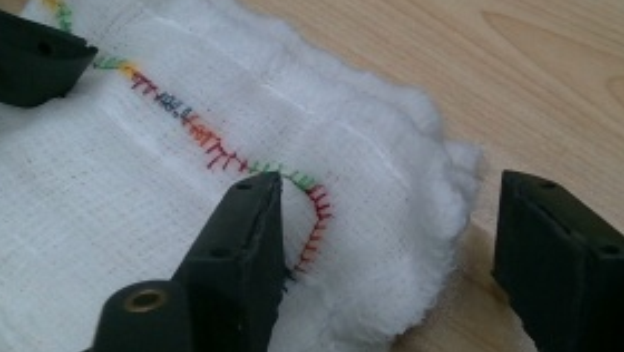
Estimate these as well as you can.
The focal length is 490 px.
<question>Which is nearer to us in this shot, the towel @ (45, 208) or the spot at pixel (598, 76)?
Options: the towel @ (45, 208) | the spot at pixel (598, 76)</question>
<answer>the towel @ (45, 208)</answer>
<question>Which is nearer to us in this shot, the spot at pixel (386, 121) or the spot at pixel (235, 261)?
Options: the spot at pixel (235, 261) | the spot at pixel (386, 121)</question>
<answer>the spot at pixel (235, 261)</answer>
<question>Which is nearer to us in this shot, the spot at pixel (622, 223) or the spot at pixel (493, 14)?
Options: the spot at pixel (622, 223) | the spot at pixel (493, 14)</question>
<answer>the spot at pixel (622, 223)</answer>
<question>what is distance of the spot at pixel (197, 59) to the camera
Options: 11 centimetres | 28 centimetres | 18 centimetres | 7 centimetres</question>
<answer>11 centimetres</answer>
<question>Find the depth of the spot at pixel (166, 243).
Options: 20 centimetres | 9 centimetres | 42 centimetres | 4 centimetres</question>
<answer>9 centimetres</answer>
